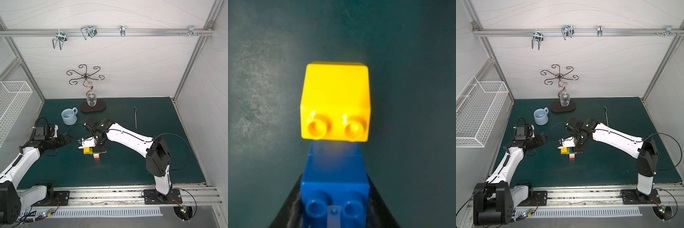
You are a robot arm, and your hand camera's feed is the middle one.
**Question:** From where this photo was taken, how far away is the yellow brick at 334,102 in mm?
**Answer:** I'd say 79 millimetres.

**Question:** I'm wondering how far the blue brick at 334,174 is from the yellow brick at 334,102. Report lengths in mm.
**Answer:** approx 34 millimetres

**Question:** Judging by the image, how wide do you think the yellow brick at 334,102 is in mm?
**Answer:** Just about 38 millimetres.

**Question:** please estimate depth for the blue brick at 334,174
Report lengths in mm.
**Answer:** Maybe 74 millimetres.

